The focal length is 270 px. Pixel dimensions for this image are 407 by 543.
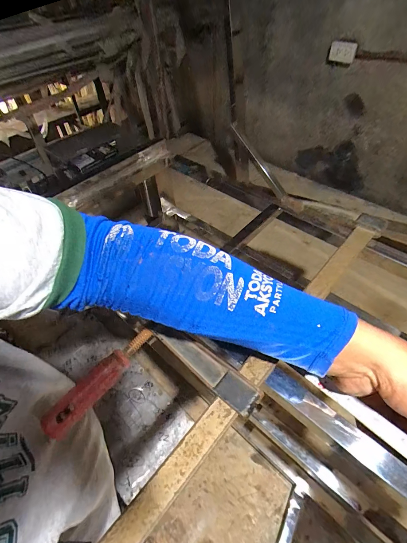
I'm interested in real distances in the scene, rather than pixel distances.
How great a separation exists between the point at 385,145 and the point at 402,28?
0.489 m

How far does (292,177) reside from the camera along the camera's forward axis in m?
1.198

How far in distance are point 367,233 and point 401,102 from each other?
55.29 inches

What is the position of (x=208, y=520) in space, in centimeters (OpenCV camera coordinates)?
(1.0, 46.4, 51.0)

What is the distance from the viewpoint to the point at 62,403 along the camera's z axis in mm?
293

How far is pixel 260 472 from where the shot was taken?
21.83 inches

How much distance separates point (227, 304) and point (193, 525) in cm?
51.3

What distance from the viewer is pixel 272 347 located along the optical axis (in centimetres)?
26.0

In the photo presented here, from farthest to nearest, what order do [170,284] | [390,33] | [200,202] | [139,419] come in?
[390,33]
[200,202]
[139,419]
[170,284]

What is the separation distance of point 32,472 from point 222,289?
25.0 centimetres

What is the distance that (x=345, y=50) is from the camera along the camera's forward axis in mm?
1376

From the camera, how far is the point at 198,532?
0.499m

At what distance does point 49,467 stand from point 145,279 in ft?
0.742

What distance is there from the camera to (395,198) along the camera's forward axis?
155.8cm

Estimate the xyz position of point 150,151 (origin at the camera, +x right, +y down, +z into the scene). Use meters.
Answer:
(-0.119, -0.266, 0.608)

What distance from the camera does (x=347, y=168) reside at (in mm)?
1660

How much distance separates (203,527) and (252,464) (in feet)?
0.454

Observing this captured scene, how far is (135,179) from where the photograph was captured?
626 millimetres

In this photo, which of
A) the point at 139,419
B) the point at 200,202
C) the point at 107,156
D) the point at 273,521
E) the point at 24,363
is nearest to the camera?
the point at 24,363

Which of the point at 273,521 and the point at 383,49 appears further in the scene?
the point at 383,49

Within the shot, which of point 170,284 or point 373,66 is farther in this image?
point 373,66

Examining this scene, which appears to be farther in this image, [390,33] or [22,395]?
[390,33]

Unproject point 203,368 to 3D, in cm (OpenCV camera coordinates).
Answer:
(0.0, 11.4, 32.0)
